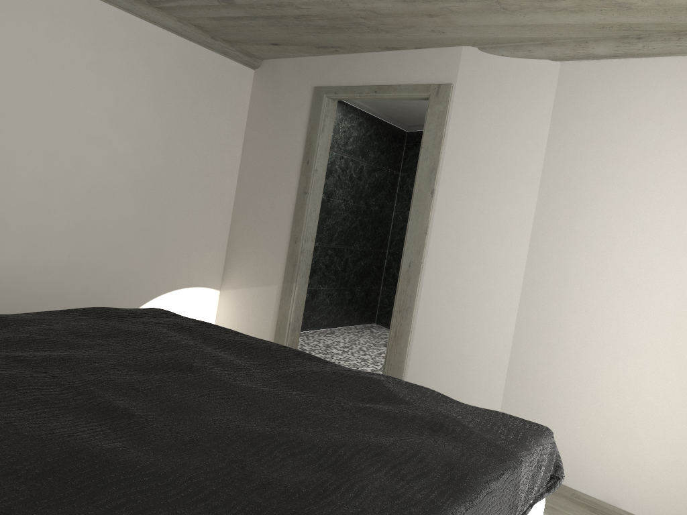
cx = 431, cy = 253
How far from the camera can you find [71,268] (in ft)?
14.5

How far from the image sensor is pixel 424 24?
392 cm

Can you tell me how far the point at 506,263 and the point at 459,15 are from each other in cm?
163

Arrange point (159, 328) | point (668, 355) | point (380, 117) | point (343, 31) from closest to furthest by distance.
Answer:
point (159, 328)
point (668, 355)
point (343, 31)
point (380, 117)

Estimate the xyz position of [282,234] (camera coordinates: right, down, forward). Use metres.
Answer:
(-1.34, -0.17, 5.26)

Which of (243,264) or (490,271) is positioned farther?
(243,264)

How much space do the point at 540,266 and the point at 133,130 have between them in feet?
11.0

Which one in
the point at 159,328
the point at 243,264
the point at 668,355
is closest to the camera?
the point at 159,328

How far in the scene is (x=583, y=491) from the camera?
3602mm

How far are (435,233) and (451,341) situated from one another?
785 millimetres

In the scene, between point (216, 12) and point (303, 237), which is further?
point (303, 237)

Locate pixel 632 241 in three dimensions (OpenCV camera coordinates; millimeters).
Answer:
(1212, -69, 3535)

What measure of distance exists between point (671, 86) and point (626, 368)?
5.56ft

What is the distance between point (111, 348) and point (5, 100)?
2633 millimetres

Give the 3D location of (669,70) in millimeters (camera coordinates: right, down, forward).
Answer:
(1416, -1086, 3477)

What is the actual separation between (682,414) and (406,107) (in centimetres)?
477

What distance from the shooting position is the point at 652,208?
11.4 feet

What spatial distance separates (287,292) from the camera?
514 cm

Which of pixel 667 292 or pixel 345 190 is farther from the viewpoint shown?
pixel 345 190

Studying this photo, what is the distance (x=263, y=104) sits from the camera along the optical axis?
18.2 ft

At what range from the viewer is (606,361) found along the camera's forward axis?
3.58m

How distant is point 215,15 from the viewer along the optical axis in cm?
448

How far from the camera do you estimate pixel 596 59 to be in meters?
3.75
